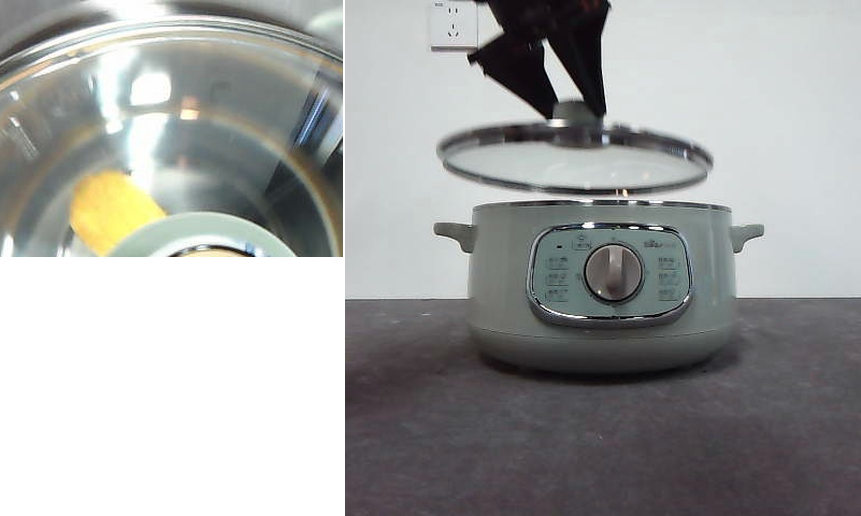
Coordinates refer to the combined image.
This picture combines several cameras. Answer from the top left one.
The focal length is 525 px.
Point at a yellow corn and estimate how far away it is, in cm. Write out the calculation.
Pixel: (110, 209)
Edge pixels: (73, 230), (139, 187)
Span in the image = √((139 - 73)² + (230 - 187)²) = 79 px
Actual span ≈ 4.1 cm
Depth = focal length × actual span / span in the image = 525 × 4.1 / 79 = 27.2 cm
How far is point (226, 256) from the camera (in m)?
0.12
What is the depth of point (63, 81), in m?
0.20
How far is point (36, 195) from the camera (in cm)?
27.2
